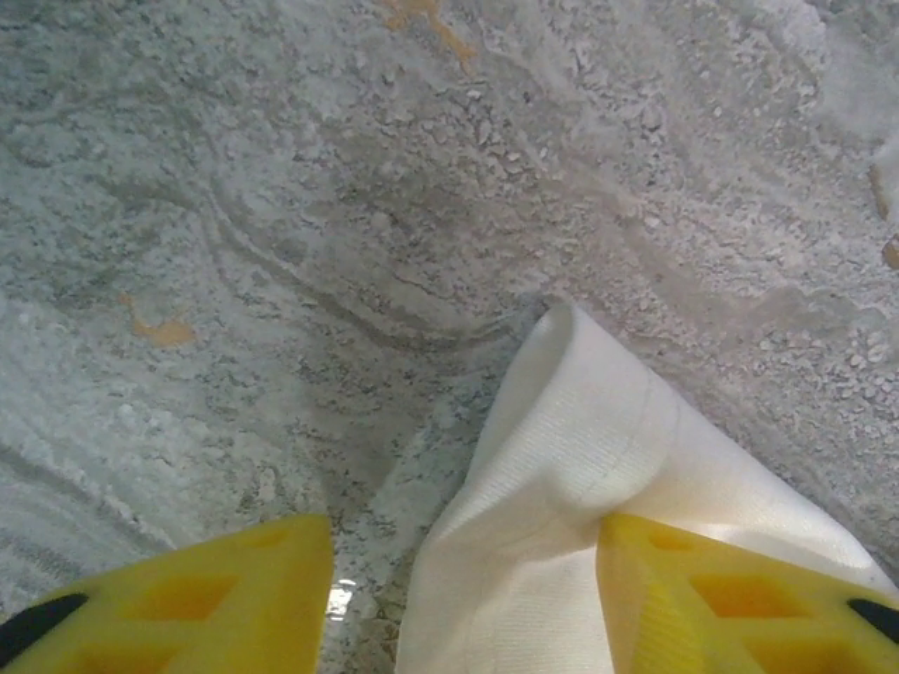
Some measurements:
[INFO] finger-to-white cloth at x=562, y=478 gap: 2.1cm
